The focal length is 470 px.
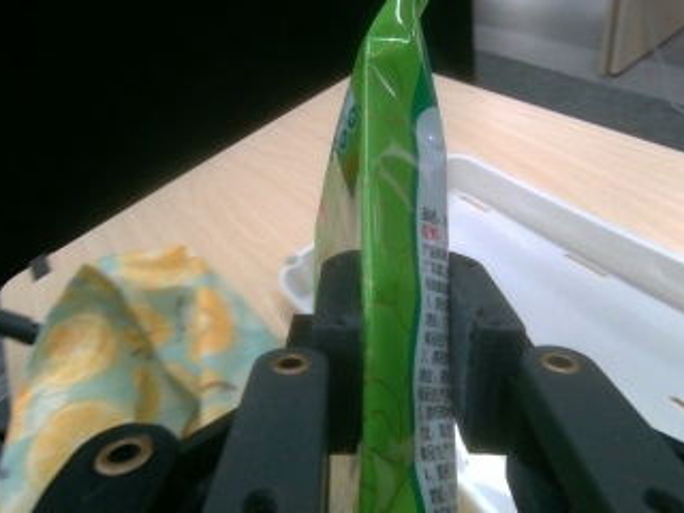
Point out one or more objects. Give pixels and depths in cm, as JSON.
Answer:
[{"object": "green snack pouch", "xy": [394, 182], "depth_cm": 8.5}]

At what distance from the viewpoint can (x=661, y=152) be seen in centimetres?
41.4

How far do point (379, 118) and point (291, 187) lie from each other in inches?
17.69

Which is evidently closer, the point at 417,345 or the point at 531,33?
the point at 417,345

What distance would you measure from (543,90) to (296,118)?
4.237 ft

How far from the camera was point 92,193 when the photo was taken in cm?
82.6

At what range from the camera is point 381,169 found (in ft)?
0.278

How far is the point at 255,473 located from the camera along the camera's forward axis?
2.06 inches

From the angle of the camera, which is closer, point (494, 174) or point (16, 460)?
point (16, 460)

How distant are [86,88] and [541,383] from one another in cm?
86.1

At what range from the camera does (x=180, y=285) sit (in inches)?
10.99

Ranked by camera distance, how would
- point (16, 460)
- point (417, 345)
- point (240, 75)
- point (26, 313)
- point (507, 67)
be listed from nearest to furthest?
1. point (417, 345)
2. point (16, 460)
3. point (26, 313)
4. point (240, 75)
5. point (507, 67)

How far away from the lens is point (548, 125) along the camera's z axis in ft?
1.581

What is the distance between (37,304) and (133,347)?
0.271 metres

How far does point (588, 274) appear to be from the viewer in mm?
343

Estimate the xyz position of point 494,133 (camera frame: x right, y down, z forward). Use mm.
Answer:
(165, -133, 496)

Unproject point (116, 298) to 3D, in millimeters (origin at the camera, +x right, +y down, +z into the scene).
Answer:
(-150, 28, 312)

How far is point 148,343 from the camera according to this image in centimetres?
33.5
